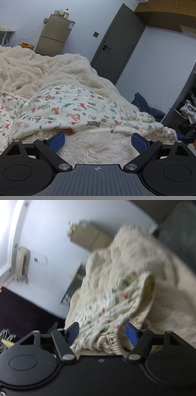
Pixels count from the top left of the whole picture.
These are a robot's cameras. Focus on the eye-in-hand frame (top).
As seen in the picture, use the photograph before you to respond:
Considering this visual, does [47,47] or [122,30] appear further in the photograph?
[122,30]

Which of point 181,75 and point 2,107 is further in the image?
point 181,75

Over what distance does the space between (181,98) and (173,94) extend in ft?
1.74

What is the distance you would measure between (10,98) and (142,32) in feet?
9.42

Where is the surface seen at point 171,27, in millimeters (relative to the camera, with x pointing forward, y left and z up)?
(1599, -1474, 1479)

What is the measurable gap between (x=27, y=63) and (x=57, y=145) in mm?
770

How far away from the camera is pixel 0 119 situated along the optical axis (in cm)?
21.8

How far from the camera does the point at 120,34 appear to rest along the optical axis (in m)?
2.10

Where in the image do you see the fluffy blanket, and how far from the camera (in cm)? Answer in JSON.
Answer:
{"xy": [19, 71], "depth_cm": 45.5}

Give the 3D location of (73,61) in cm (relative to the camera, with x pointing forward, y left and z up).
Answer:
(65.5, 14.8, 22.0)

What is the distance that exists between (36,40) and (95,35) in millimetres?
1091

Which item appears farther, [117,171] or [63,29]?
[63,29]

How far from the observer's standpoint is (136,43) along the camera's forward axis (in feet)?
7.74

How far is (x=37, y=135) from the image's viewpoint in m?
0.15

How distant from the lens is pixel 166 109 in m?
1.64

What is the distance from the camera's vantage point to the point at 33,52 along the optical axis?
97.8cm

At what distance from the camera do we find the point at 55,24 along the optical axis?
4.067 feet

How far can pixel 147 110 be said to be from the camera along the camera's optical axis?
1414mm
